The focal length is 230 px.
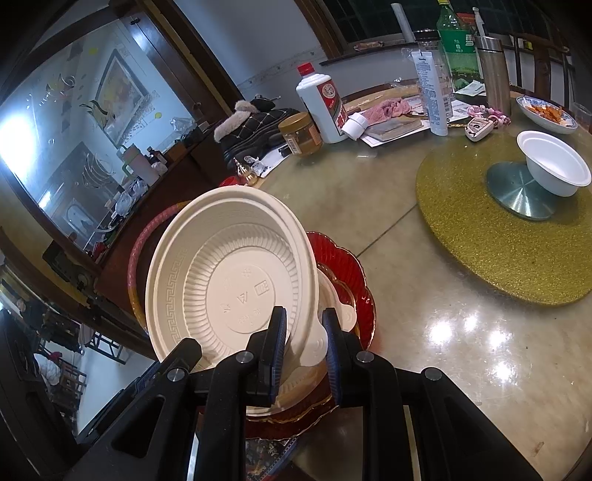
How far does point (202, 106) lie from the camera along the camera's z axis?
4.080ft

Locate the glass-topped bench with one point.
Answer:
[425,333]

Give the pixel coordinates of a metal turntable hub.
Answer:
(518, 192)

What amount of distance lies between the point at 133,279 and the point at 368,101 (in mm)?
1203

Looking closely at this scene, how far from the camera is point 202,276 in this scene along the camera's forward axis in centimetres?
19.0

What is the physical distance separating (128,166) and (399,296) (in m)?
1.378

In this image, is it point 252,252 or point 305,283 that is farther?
point 252,252

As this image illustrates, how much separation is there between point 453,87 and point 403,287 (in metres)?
0.623

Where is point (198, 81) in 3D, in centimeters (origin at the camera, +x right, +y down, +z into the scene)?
(-70.3, -117.0, 108.1)

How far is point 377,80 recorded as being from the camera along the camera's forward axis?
3.752 feet

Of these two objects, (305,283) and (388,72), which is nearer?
(305,283)

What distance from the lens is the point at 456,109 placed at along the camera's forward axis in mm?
356

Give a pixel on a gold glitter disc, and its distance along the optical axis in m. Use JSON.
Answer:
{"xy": [481, 241], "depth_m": 0.193}

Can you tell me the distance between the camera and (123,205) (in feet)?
2.875

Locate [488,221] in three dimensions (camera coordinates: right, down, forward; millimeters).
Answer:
(218, -40, 199)

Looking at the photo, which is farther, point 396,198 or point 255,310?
point 396,198

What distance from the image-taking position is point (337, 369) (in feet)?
0.246

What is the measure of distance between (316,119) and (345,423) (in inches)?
19.85

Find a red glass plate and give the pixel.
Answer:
(347, 266)

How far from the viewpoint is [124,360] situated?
60.22 inches

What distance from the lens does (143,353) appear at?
953 mm
